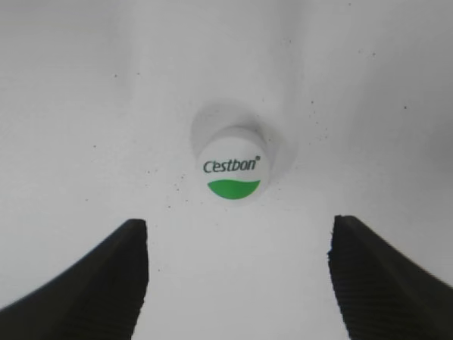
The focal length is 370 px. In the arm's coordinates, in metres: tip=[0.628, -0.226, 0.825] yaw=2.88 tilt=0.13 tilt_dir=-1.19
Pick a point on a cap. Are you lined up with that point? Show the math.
Cap: at (232, 169)
Going straight down, the gripper lands at: (244, 208)
Gap right in the picture ≈ -0.003 m
Gap up in the picture ≈ 0.021 m
Picture right, in the arm's axes = (cos(yaw), sin(yaw)) = (cos(2.88), sin(2.88)) = (-0.966, 0.259)
Picture up, in the arm's axes = (-sin(yaw), cos(yaw)) = (-0.259, -0.966)
Move = gap right · picture right + gap up · picture up = -0.003 · (-0.966, 0.259) + 0.021 · (-0.259, -0.966) = (-0.003, -0.021) m
Target = tip + move = (0.628, -0.226) + (-0.003, -0.021) = (0.625, -0.247) m
Length of the move = √((-0.003)² + (-0.021)²) = 0.021 m
Lined up (within 0.02 m)? 0.021 ≥ 0.02, so no
